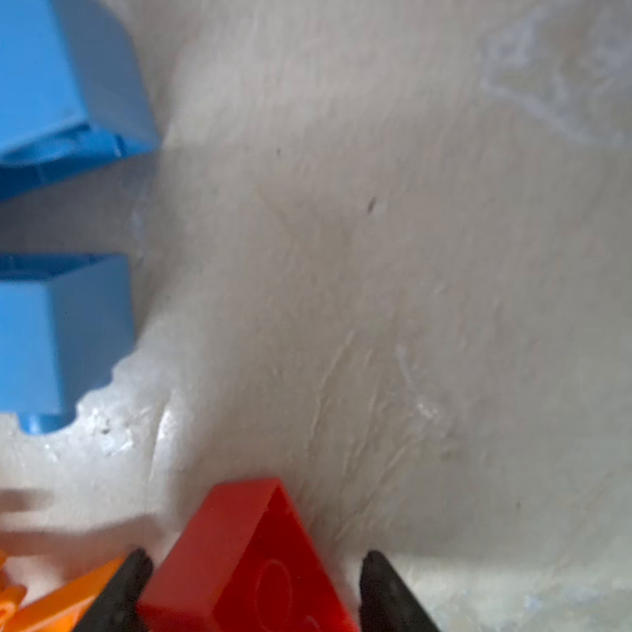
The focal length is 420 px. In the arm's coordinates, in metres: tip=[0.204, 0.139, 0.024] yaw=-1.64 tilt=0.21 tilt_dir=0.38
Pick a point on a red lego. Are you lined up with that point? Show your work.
Red lego: at (240, 606)
Going straight down, the gripper lands at: (251, 587)
Error right in the image ≈ -0.001 m
Error up in the image ≈ 0.011 m (measured parallel to the ground, though from here the point appears below the landing spot)
Image right, in the arm's axes = (cos(yaw), sin(yaw)) = (cos(-1.64), sin(-1.64)) = (-0.069, -0.998)
Image up, in the arm's axes = (-sin(yaw), cos(yaw)) = (0.998, -0.069)
Move = error right × image right + error up × image up = -0.001 × (-0.069, -0.998) + 0.011 × (0.998, -0.069) = (0.011, 0.000) m
Target = tip + move = (0.204, 0.139) + (0.011, 0.000) = (0.215, 0.139) m
Distance to move = √(0.011² + 0.000²) = 0.011 m
Lined up (within 0.02 m)? 0.011 < 0.02, so yes
